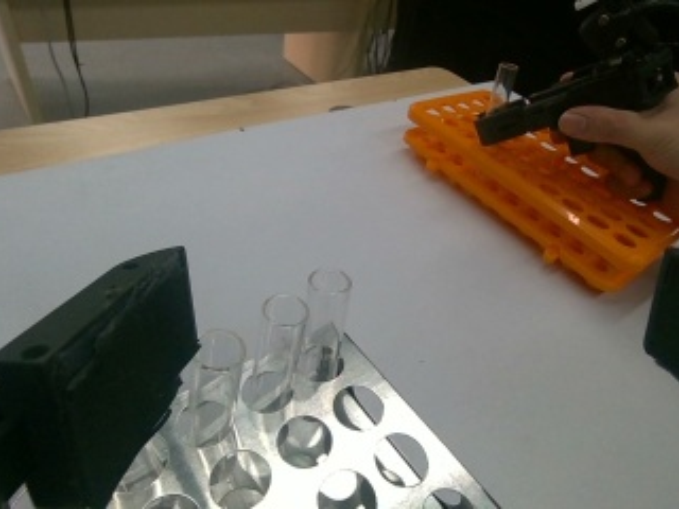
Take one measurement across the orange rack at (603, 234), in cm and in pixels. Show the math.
Real span: about 24.0 cm
Opposite edges: (410, 107), (651, 262)
Apparent span = sqrt((651 - 410)^2 + (262 - 107)^2) = 287 px
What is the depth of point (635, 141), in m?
0.310
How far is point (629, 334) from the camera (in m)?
0.331
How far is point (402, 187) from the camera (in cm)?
41.6
